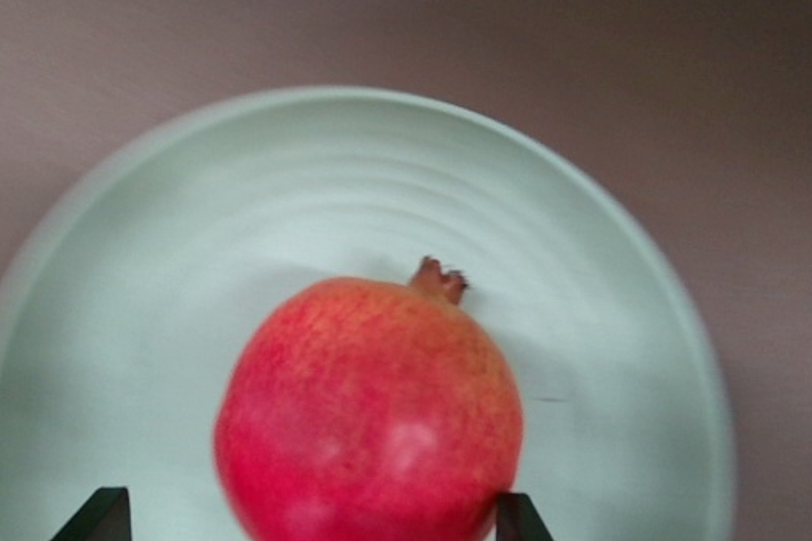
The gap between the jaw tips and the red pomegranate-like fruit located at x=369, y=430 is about 4.2 centimetres.
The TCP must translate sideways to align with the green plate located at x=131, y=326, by 6.4 centimetres left.
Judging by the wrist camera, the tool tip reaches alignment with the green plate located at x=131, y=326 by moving up.
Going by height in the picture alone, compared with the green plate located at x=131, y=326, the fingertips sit lower.
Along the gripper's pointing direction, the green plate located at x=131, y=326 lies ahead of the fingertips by 4.7 centimetres.
